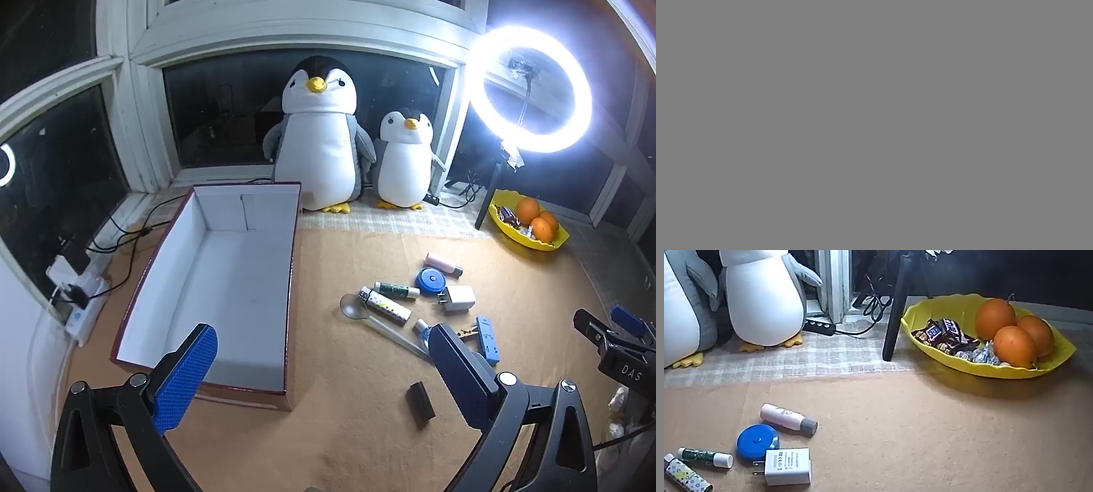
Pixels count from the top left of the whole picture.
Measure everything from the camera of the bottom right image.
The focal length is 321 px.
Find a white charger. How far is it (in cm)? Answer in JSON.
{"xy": [788, 465], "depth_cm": 32.7}
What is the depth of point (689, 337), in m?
0.470
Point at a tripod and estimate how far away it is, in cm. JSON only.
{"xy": [901, 279], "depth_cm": 43.4}
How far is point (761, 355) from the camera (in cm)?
50.5
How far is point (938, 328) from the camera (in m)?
0.483
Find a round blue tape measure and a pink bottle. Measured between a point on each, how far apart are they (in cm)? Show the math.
Round blue tape measure: at (756, 443), depth: about 36.1 cm
Pink bottle: at (788, 418), depth: about 38.3 cm
Difference across the image: about 4.4 cm
Depth difference = 38.3 - 36.1 = 2.2 cm
Straight-line distance = sqrt(difference across the image^2 + depth difference^2) = sqrt(4.4^2 + 2.2^2) = 4.9 cm
